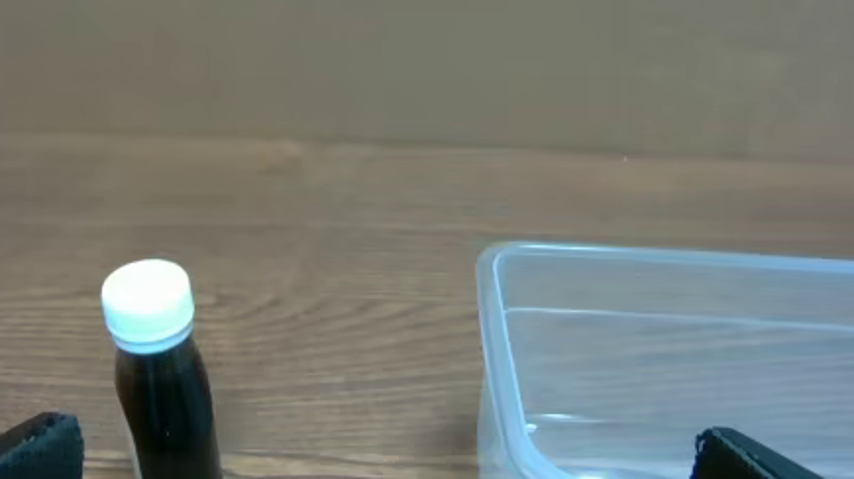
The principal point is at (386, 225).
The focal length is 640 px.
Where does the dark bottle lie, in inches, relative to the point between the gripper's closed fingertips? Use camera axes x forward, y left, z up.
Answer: (4.7, 3.1, 0.2)
